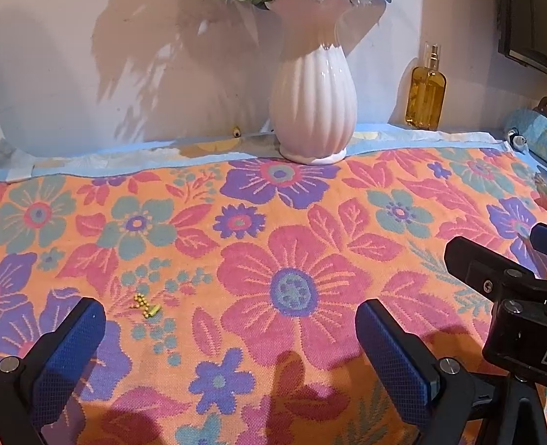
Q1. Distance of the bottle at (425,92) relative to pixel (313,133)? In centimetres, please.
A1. 25.1 cm

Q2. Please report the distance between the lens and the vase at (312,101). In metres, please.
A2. 0.260 m

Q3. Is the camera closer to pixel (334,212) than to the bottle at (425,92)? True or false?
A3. true

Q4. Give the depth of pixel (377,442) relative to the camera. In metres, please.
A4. 0.112 m

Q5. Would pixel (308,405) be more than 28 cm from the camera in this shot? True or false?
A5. false

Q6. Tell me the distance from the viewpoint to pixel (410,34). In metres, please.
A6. 0.349 m

